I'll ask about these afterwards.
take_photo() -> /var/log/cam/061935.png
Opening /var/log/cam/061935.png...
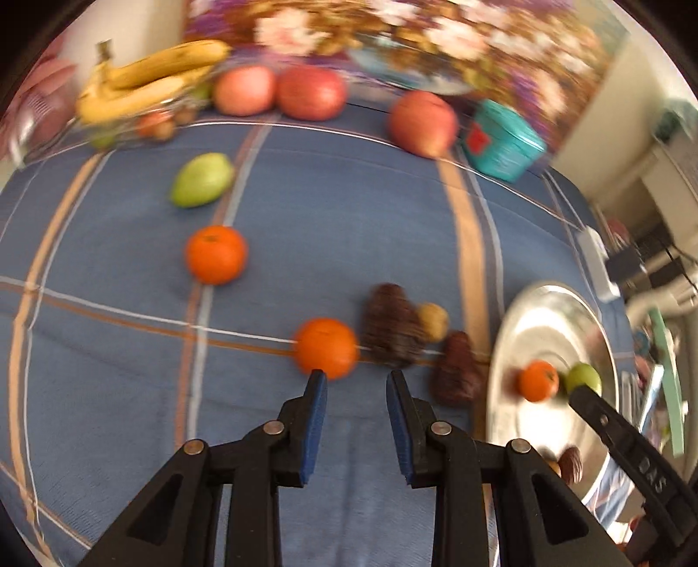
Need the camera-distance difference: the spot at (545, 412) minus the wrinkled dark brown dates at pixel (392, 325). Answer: 0.036 meters more distance.
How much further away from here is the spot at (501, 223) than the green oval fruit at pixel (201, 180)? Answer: That's about 0.084 meters.
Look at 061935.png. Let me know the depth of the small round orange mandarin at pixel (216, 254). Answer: I'd say 0.146 meters.
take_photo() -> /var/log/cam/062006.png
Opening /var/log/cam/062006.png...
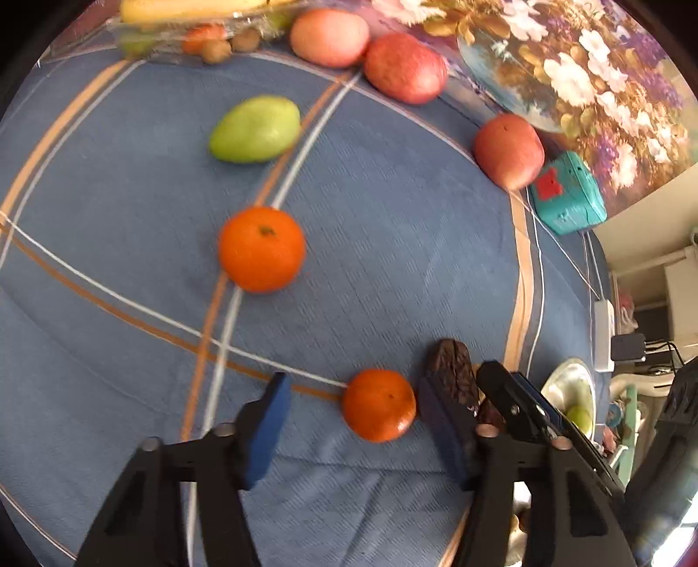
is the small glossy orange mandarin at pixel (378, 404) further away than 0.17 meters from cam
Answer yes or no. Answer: No
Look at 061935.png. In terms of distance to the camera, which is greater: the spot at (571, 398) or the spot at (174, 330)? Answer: I'd go with the spot at (571, 398).
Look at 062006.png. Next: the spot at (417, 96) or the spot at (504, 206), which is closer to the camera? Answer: I'd say the spot at (417, 96).
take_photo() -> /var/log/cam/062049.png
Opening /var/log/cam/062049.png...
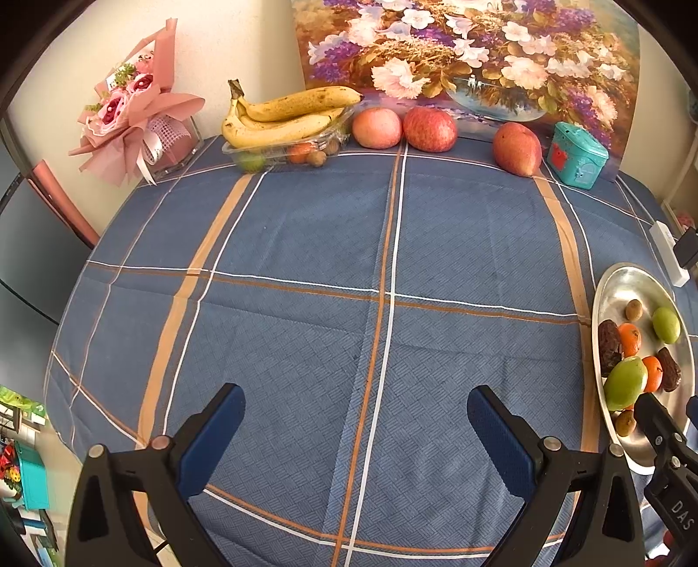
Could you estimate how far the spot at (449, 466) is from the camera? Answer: It's about 0.167 meters away.
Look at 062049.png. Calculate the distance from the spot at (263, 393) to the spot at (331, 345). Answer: Close to 0.072 meters.
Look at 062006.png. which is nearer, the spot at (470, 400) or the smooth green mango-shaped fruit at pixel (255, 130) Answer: The smooth green mango-shaped fruit at pixel (255, 130) is nearer.
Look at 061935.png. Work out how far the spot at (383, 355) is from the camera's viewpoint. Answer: The spot at (383, 355) sits about 0.155 meters away.
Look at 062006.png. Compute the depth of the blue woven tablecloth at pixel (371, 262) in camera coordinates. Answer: Depth: 0.153 meters.
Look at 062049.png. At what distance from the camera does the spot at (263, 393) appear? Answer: 0.210 meters, roughly.
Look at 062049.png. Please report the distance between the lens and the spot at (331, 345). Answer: That's 0.223 meters.
